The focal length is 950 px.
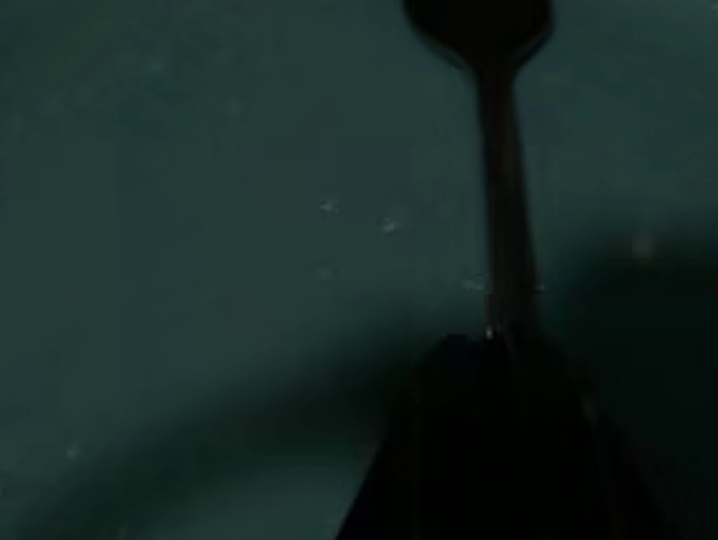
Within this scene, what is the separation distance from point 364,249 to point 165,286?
2.4 centimetres

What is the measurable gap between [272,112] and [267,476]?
0.161ft

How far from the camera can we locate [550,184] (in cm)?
11.8

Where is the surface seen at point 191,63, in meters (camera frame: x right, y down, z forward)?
(-0.024, -0.029, 0.135)

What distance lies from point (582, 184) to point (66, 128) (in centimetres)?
6.9

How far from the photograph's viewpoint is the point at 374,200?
0.117 metres

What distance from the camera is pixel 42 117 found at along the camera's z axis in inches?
5.07

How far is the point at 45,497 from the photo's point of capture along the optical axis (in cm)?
10.1

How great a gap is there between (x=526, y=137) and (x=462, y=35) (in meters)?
0.016

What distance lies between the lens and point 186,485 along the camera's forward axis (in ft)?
0.340

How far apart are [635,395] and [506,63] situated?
1.76 inches

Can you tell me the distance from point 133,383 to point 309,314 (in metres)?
0.021

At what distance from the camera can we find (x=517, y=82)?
0.395 ft

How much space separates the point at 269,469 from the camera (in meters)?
0.105

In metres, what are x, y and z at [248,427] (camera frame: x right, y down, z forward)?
(-0.012, 0.017, 0.106)

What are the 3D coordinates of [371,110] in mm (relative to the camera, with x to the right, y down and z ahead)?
(2, -21, 120)

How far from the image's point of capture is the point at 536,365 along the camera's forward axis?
0.086 metres

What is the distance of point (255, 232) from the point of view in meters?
0.114
